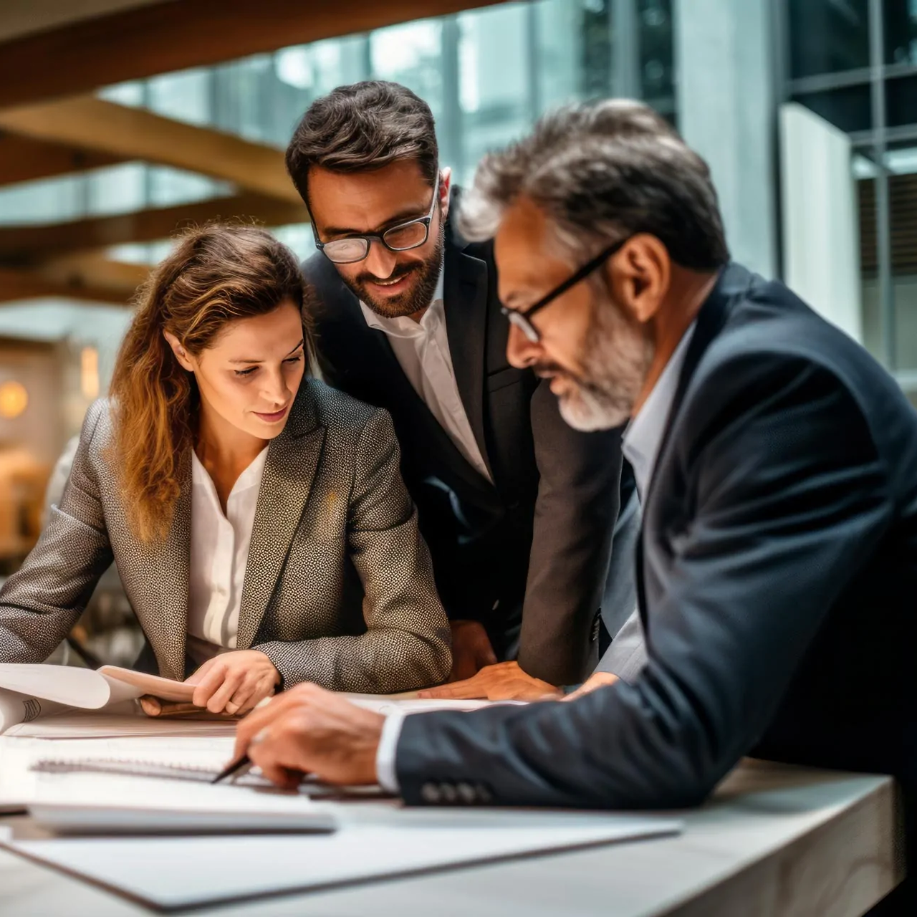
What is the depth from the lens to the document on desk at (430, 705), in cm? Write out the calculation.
Opposite edges: (346, 697), (524, 704)
Actual size parallel to the image plane ~ 24.2 cm
Size in pixels = sqrt((524 - 346)**2 + (704 - 697)**2) = 178 px
Focal length ~ 1210 px
Distance from the camera = focal length * actual size / size in pixels = 1210 * 24.2 / 178 = 164.5 cm
